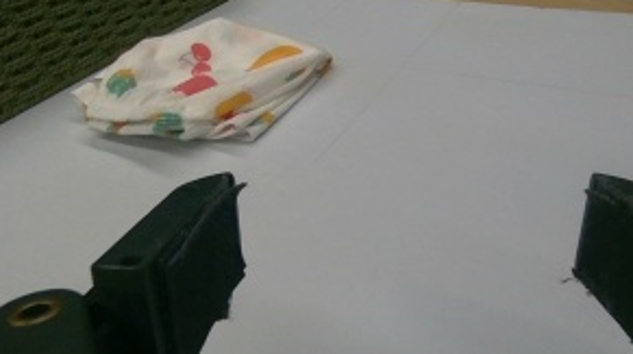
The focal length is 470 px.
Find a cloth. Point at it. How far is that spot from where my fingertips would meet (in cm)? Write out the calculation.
Where the fingertips would meet: at (408, 214), depth ≈ 11.2 cm
Cloth: at (207, 83), depth ≈ 33.2 cm
Forward = object depth - fingertip depth = 33.2 - 11.2 = 22.0 cm
Right of the fingertips ≈ -12.4 cm
Down from the fingertips ≈ -7.9 cm
Total distance = √(forward² + right² + down²) = √(22.0² + (-12.4)² + (-7.9)²) = 26.5 cm
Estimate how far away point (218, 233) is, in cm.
8.8
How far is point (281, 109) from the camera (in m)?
0.33
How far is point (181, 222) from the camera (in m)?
0.08
